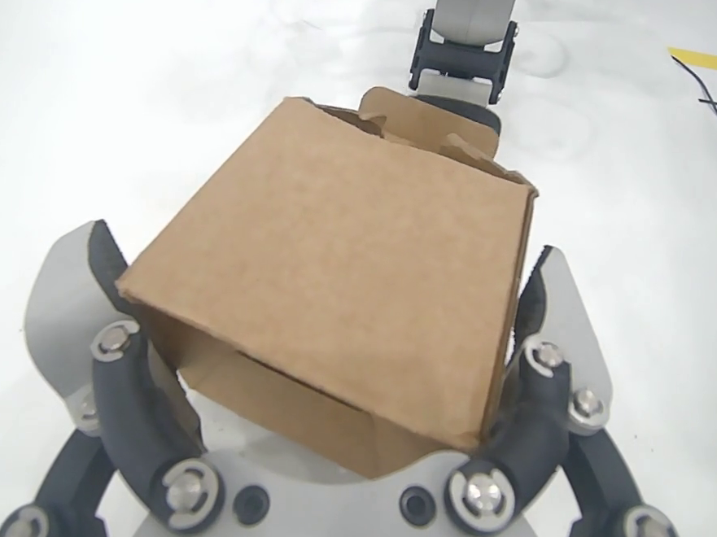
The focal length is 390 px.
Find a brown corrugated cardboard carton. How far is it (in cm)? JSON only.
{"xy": [333, 288], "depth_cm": 9.6}
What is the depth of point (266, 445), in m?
0.143
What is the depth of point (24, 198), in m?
0.192
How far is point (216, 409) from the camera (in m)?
0.148
